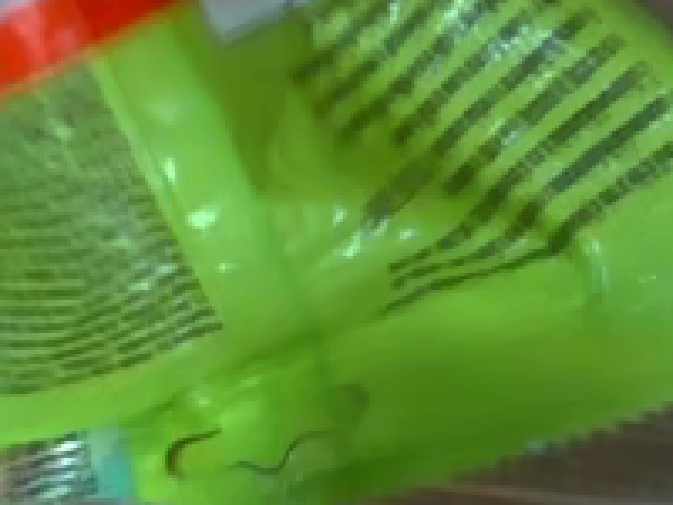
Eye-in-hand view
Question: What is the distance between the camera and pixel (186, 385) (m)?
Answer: 0.142

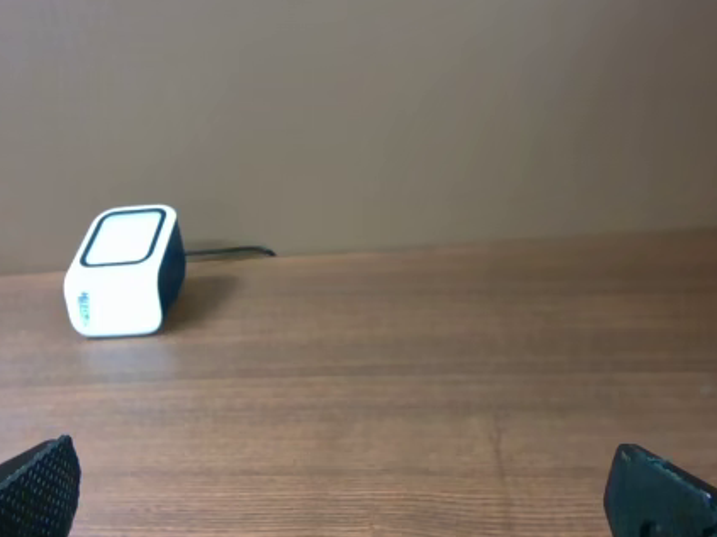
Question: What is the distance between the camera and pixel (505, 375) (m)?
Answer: 0.412

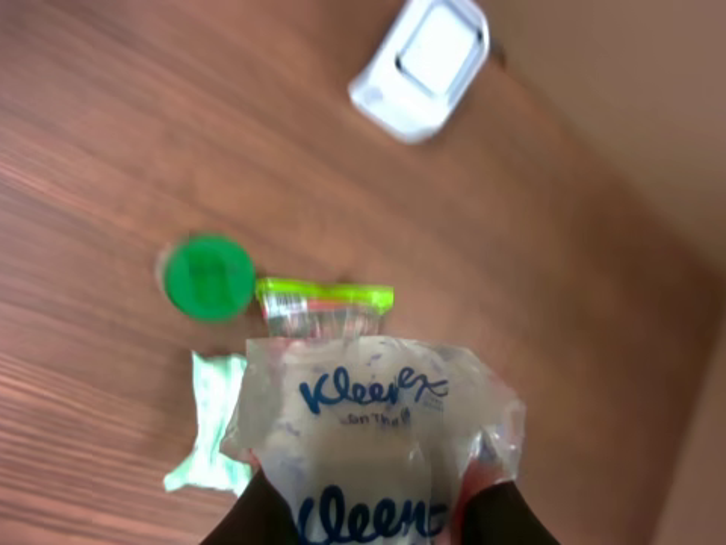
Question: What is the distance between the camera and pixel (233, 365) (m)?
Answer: 0.461

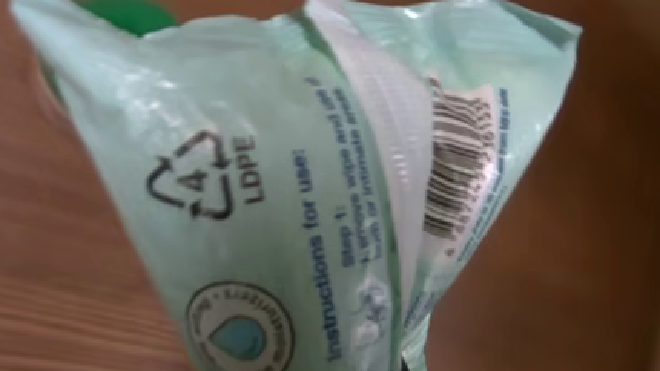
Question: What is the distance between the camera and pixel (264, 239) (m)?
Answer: 0.075

